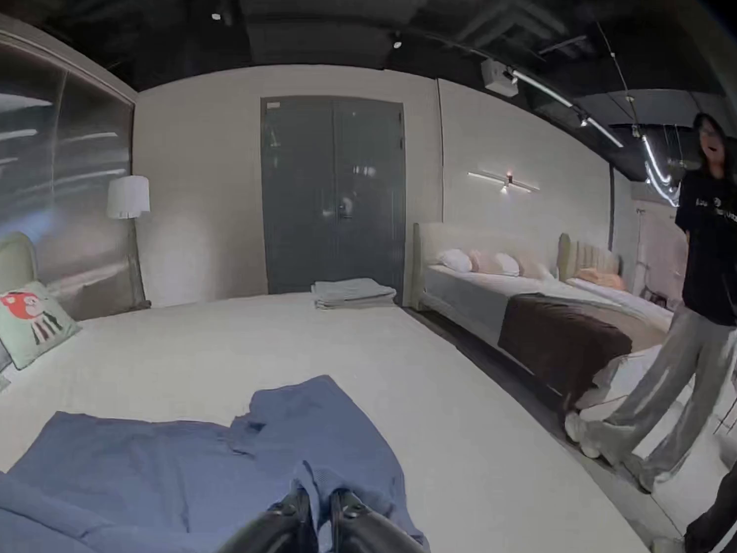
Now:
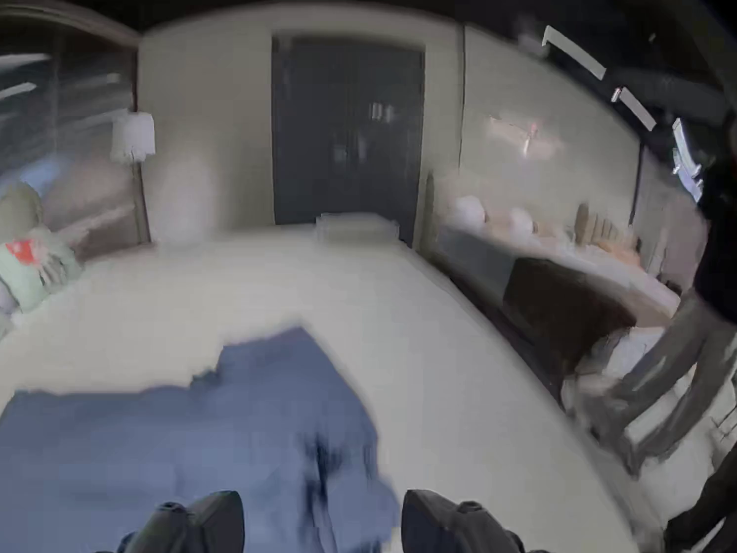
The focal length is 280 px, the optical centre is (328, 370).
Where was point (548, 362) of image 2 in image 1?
[551, 401]
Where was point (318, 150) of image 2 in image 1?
[306, 210]
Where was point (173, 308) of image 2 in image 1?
[174, 383]
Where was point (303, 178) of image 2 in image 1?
[293, 240]
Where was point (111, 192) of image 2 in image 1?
[107, 250]
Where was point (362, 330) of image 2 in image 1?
[378, 401]
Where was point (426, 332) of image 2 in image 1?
[443, 396]
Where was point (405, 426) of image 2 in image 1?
[441, 506]
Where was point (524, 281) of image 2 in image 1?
[518, 321]
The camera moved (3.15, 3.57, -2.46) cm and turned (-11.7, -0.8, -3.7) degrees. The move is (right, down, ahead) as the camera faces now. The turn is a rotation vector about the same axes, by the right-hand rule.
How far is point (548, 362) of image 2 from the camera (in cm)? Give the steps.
Match in image 1: (551, 401)
Lens distortion: too large to triangulate
Depth ≈ 111.9 cm
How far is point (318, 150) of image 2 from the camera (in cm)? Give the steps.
Match in image 1: (306, 210)
Lens distortion: too large to triangulate
Depth ≈ 211.8 cm
